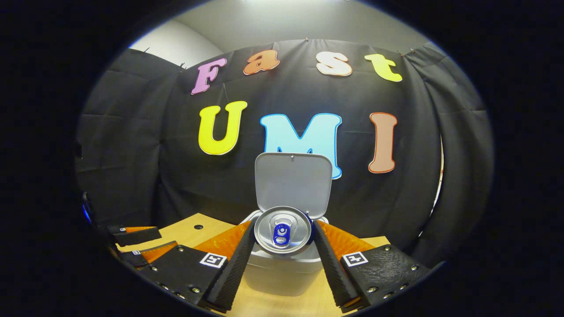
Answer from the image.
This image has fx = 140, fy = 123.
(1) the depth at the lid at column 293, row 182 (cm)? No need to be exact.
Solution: 34 centimetres
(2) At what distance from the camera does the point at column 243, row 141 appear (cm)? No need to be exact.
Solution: 60 centimetres
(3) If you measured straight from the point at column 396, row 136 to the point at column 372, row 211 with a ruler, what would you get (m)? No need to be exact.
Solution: 0.41 metres
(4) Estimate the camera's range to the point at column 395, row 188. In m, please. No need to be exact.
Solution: 0.49 metres
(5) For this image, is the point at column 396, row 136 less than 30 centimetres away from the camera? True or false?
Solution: false
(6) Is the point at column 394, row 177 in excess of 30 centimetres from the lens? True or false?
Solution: true
